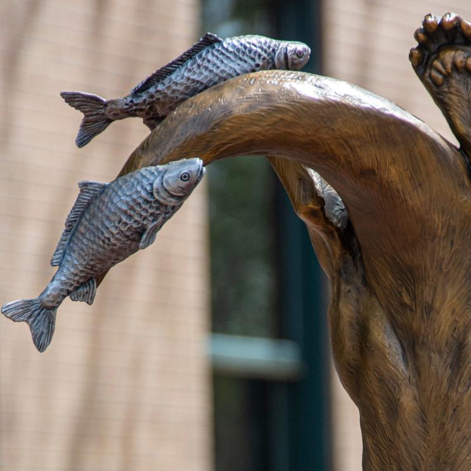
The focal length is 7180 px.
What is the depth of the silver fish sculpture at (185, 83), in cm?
562.5
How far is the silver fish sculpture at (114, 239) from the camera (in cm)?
552.7
